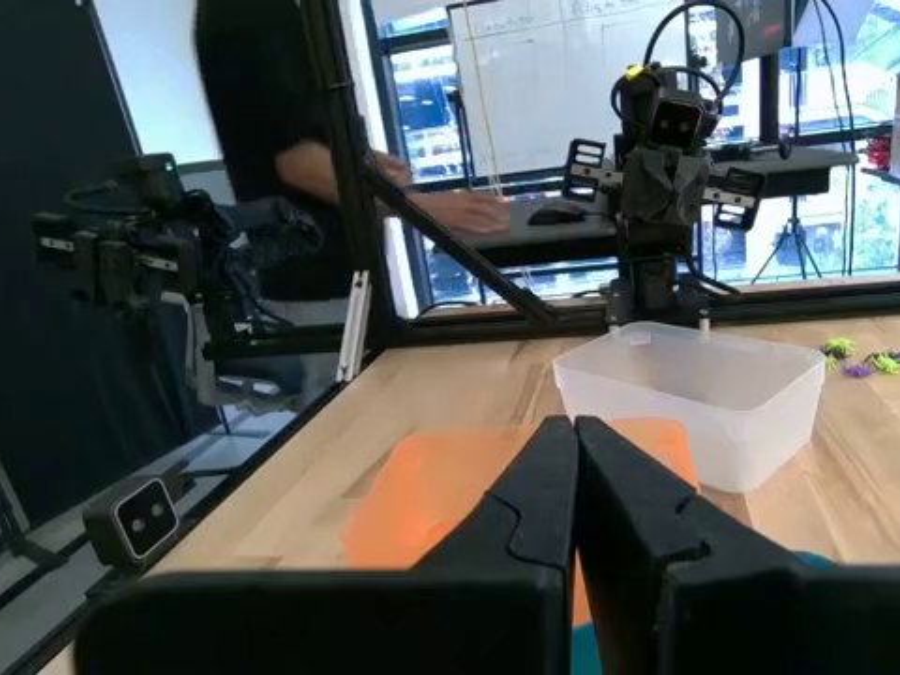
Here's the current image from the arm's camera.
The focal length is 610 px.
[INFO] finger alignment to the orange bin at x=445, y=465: left by 6.4 centimetres, then down by 17.4 centimetres
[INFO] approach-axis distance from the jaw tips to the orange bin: 26.5 centimetres
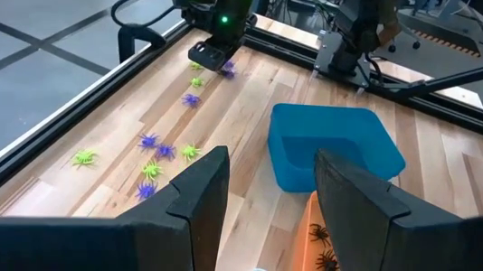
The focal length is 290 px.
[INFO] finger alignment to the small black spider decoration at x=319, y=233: right by 8.5 centimetres, then down by 23.3 centimetres
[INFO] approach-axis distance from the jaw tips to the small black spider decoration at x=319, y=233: 21.6 centimetres
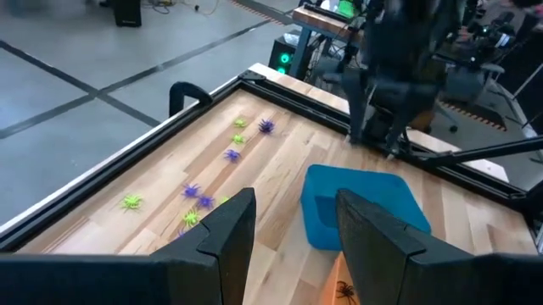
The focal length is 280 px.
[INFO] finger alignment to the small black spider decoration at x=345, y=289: right by 9.2 centimetres, then down by 25.6 centimetres
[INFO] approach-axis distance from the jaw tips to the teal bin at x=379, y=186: 35.6 centimetres
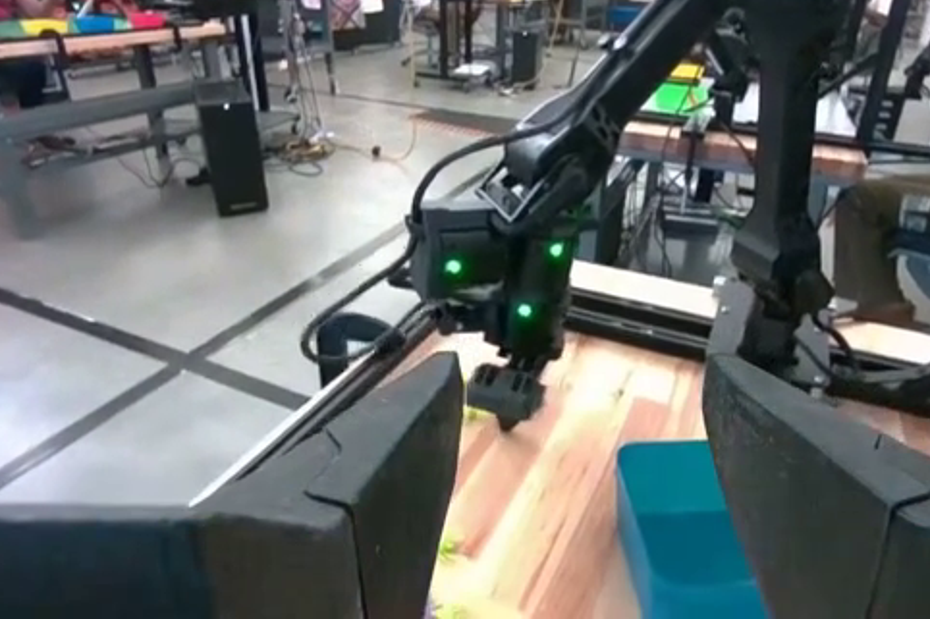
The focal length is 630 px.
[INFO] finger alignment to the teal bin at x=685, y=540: right by 10.7 centimetres, then down by 29.9 centimetres
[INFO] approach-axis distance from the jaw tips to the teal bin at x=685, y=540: 28.5 centimetres
